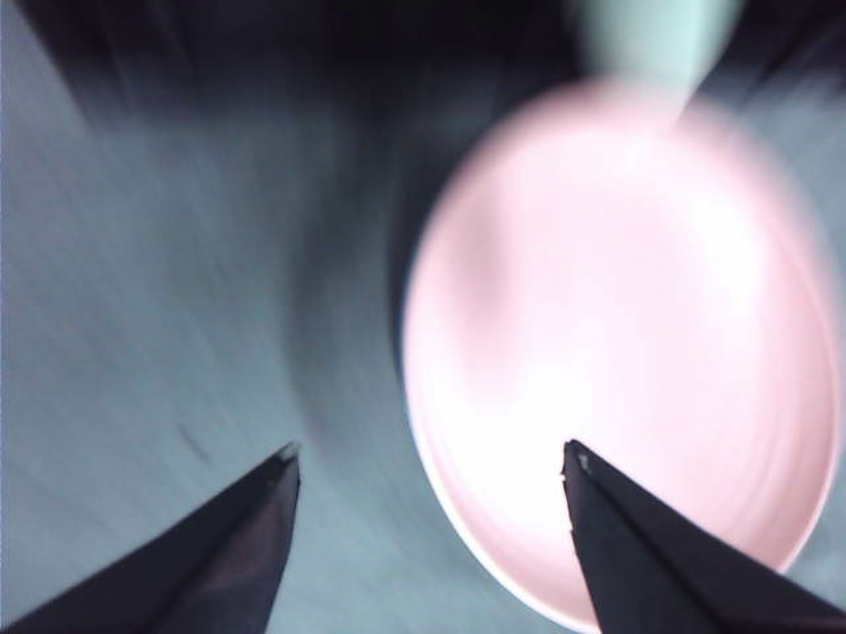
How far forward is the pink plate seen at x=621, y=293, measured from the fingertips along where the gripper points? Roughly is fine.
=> Approx. 151 millimetres.
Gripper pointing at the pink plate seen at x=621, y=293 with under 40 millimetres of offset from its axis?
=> No.
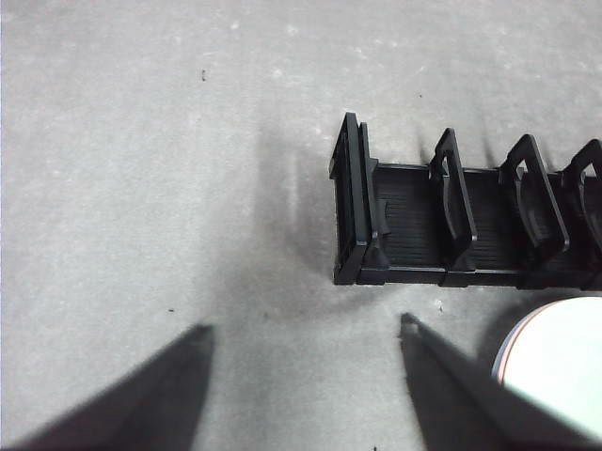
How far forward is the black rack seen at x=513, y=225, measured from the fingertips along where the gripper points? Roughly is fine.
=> Approx. 254 millimetres.
